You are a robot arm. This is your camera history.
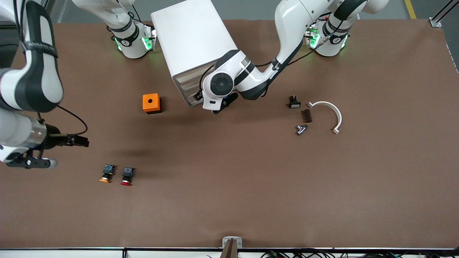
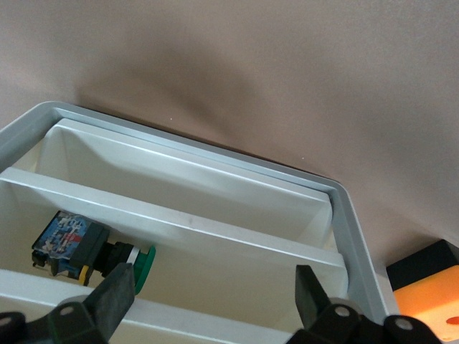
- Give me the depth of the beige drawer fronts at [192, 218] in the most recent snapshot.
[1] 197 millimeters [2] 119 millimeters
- 1
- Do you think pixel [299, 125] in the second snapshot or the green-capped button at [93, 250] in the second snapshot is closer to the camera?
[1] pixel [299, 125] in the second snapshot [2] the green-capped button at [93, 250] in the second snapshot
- 2
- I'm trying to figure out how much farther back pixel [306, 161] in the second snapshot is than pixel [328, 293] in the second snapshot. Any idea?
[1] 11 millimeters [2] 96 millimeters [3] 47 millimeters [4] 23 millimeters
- 3
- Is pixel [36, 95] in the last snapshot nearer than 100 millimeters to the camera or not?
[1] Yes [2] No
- 2
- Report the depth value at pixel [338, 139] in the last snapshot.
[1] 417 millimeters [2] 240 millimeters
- 2
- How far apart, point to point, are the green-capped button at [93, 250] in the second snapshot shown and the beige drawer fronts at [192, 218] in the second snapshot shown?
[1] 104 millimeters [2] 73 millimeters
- 2
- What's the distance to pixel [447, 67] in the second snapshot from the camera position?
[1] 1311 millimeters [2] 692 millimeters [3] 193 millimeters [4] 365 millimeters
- 3
